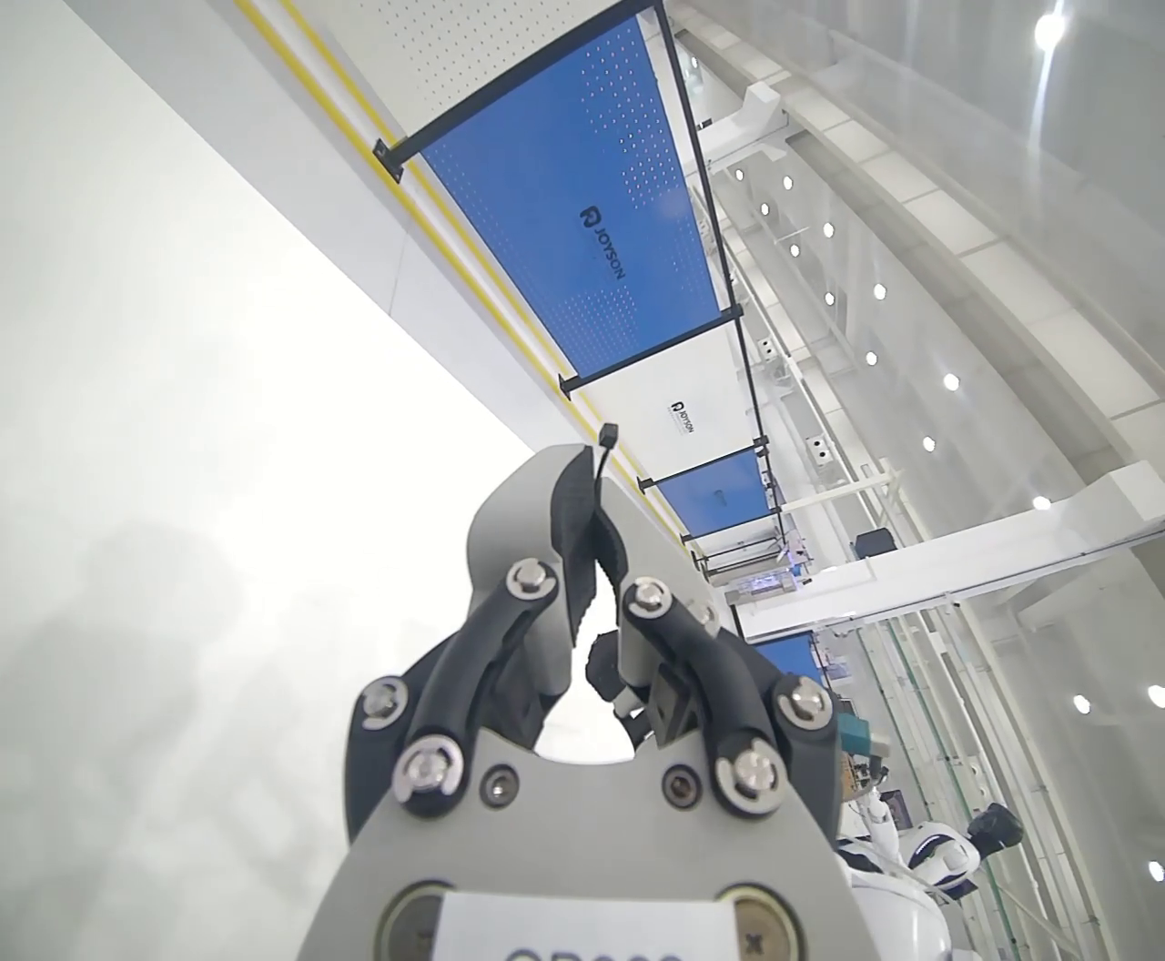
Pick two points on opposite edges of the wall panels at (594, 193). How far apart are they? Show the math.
Actual size ≈ 134.7 cm
Edge pixels: (521, 82), (687, 333)
Size in the image = √((687 - 521)² + (333 - 82)²) = 301 px
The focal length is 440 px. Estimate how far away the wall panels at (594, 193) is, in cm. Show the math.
Distance from the camera = focal length × actual size / size in the image = 440 × 134.7 / 301 = 196.9 cm
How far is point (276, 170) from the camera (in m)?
1.095
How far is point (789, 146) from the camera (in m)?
5.511
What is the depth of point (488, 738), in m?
0.064
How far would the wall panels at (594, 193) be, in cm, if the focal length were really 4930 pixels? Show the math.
Distance from the camera = focal length × actual size / size in the image = 4930 × 134.7 / 301 = 2206.2 cm
